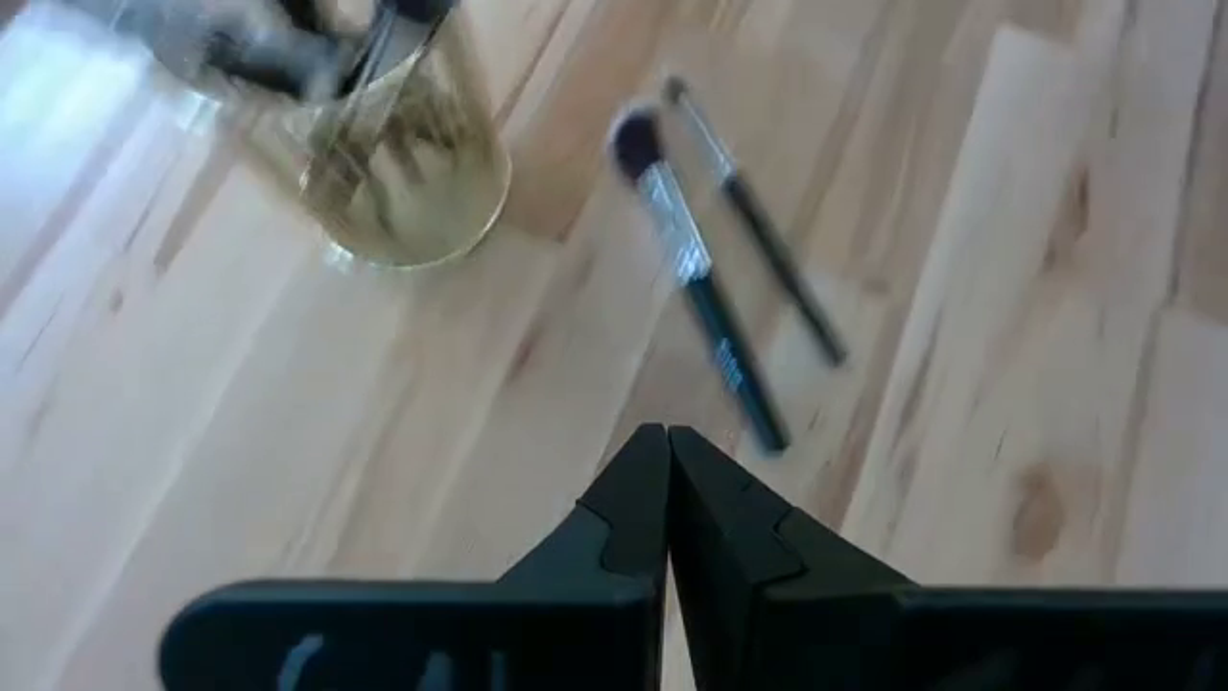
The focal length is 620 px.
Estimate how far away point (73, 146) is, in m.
0.24
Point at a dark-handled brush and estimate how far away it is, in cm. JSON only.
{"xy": [735, 189], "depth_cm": 24.4}
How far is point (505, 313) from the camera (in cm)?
23.2
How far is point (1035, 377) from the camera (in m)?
0.23
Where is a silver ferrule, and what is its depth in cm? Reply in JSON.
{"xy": [659, 185], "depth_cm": 23.7}
